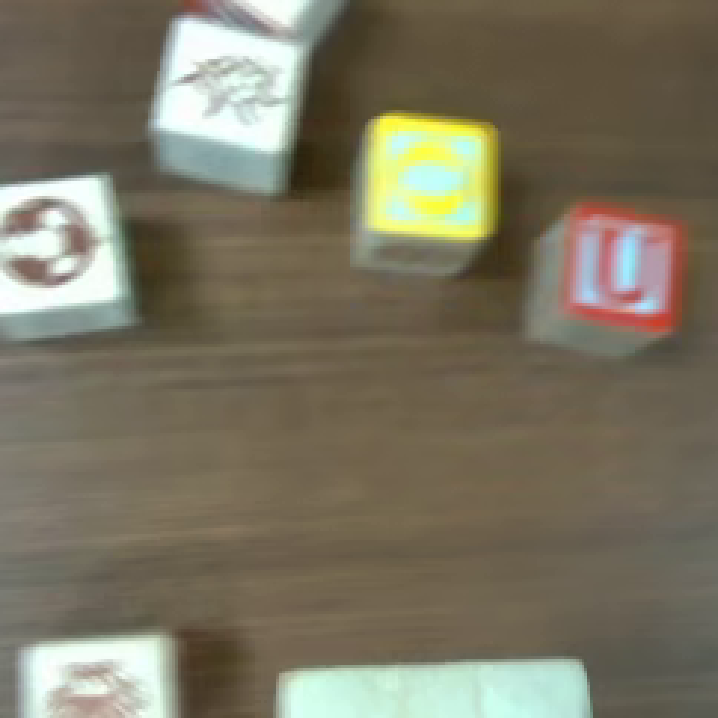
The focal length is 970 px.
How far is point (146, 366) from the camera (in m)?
0.247
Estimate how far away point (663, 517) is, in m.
0.271
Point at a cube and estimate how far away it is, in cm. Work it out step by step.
Pixel: (229, 87)
Opposite edges: (211, 183), (245, 33)
Size in the image = √((245 - 211)² + (183 - 33)²) = 154 px
Physical size ≈ 3.8 cm
Depth = focal length · physical size / size in the image = 970 · 3.8 / 154 = 23.9 cm
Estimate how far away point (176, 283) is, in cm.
25.0
